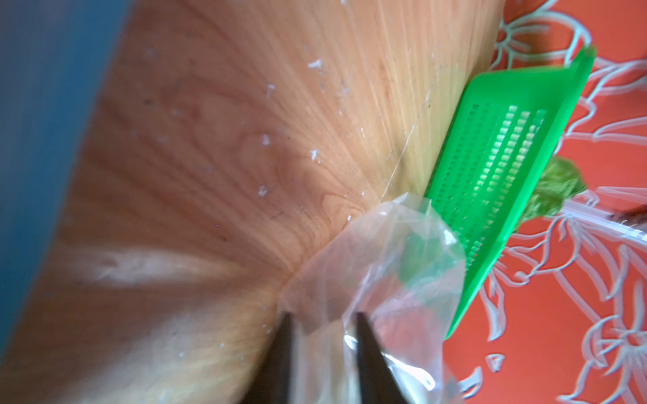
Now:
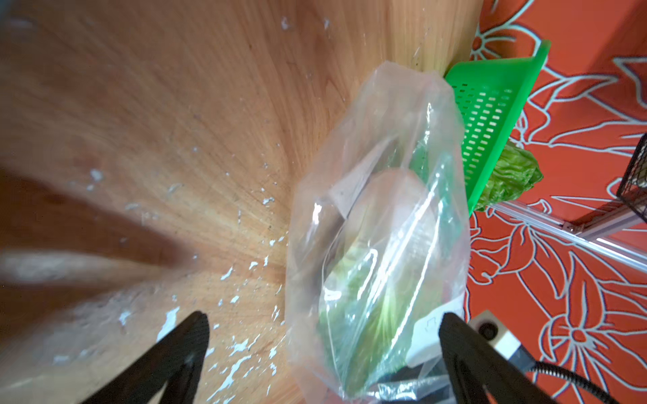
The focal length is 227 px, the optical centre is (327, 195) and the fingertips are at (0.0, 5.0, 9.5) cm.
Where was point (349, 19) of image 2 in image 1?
[341, 129]
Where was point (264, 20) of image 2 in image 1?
[237, 207]
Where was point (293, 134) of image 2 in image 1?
[290, 264]
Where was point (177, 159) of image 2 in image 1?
[162, 375]
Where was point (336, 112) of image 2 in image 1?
[337, 212]
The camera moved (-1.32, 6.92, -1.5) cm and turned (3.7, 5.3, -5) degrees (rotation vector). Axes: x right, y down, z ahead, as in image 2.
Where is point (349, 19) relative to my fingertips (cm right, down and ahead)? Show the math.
In image 1: (341, 129)
Lens distortion: small
Without the rotation = (341, 129) rotated by (-3.7, -5.3, 5) degrees = (325, 145)
Shift in y = 145 - 19 = 126 px
Pixels from centre = 145 - 195 = -50 px
Depth = (focal length · move down - pixels from centre · move ahead) / shift = (227 · 6.92 - (-50) · (-1.5)) / 126 = (1570.84 - 75) / 126 = 1495.84 / 126 = 11.9 cm
Right of the camera ≈ 1.2 cm
Down from the camera ≈ -8.7 cm
From the fingertips = (right, down, depth) - fingertips = (1.2, -8.7, 11.9) - (0.0, 5.0, 9.5) = (1.2, -13.7, 2.4) cm
If I closed now, would that point be between the fingertips? no
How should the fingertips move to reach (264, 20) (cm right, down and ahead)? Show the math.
In image 1: (237, 207)
Lens distortion: small
Without the rotation = (237, 207) rotated by (-3.7, -5.3, 5) degrees = (210, 213)
Shift in y = 213 - 20 = 193 px
Pixels from centre = 213 - 195 = 18 px
Depth = (focal length · move down - pixels from centre · move ahead) / shift = (227 · 6.92 - 18 · (-1.5)) / 193 = (1570.84 - (-27)) / 193 = 1597.84 / 193 = 8.3 cm
Right of the camera ≈ -2.3 cm
Down from the camera ≈ -6.0 cm
From the fingertips = (right, down, depth) - fingertips = (-2.3, -6.0, 8.3) - (0.0, 5.0, 9.5) = (-2.3, -11.0, -1.2) cm
If I closed now, would that point be between the fingertips? no
